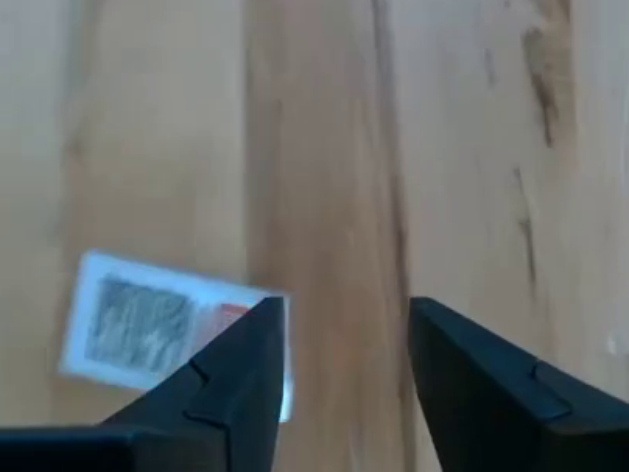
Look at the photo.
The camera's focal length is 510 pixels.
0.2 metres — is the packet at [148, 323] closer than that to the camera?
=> yep
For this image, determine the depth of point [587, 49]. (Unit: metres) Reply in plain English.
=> From the viewpoint of this photo, point [587, 49] is 0.141 metres away.
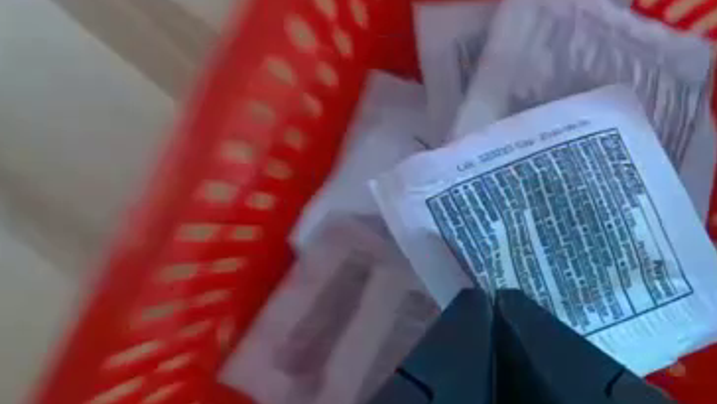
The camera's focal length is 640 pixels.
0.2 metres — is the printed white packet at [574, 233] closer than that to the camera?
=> yep
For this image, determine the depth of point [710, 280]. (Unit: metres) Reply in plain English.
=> From the viewpoint of this photo, point [710, 280] is 0.119 metres away.
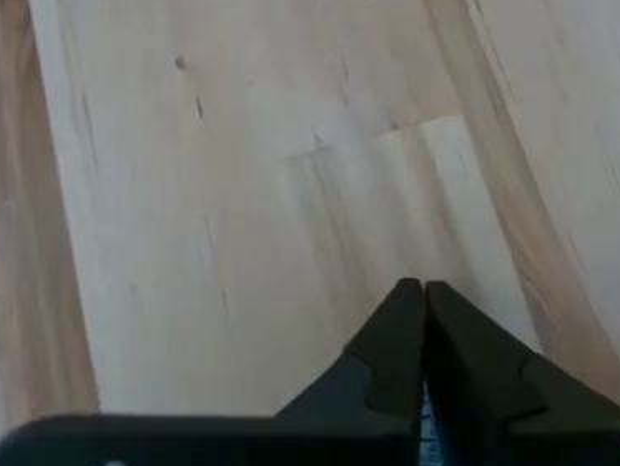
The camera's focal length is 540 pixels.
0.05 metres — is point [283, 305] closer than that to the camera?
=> nope
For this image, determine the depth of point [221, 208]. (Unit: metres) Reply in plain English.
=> From the viewpoint of this photo, point [221, 208] is 0.112 metres away.
